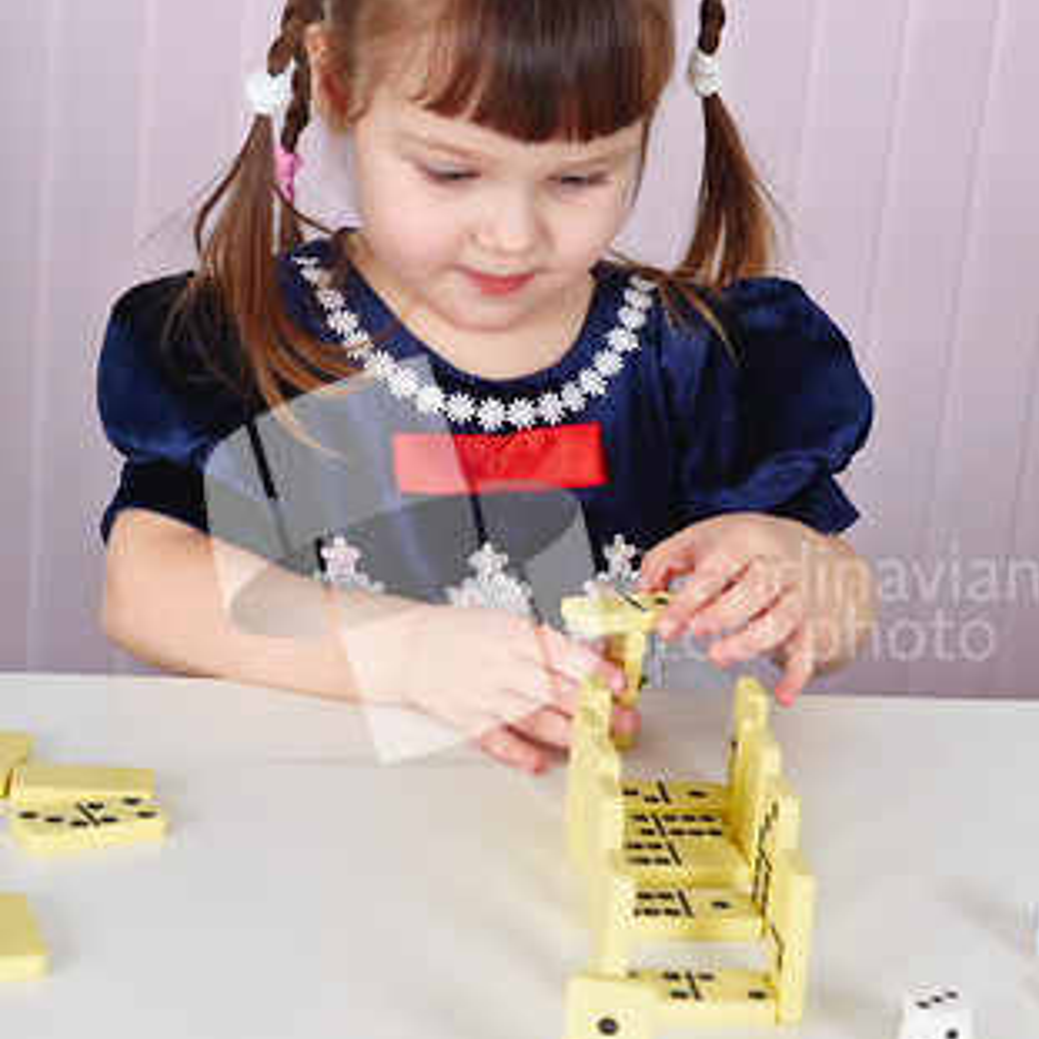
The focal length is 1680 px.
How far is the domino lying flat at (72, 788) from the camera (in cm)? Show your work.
Edges: (10, 786), (153, 786)
Actual size ~ 6.5 cm
Size in the image = 153 - 10 = 143 px
Depth = focal length * actual size / size in the image = 1680 * 6.5 / 143 = 76.4 cm
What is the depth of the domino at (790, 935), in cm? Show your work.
Edges: (795, 850), (780, 1023)
Actual size ~ 6.5 cm
Size in the image = sqrt((795 - 780)**2 + (1023 - 850)**2) = 174 px
Depth = focal length * actual size / size in the image = 1680 * 6.5 / 174 = 62.8 cm
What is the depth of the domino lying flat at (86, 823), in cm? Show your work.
Edges: (11, 836), (163, 816)
Actual size ~ 6.6 cm
Size in the image = sqrt((163 - 11)**2 + (836 - 816)**2) = 153 px
Depth = focal length * actual size / size in the image = 1680 * 6.6 / 153 = 72.5 cm
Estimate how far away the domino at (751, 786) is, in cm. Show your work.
Edges: (770, 731), (749, 866)
Actual size ~ 6.0 cm
Size in the image = sqrt((770 - 749)**2 + (866 - 731)**2) = 137 px
Depth = focal length * actual size / size in the image = 1680 * 6.0 / 137 = 73.6 cm
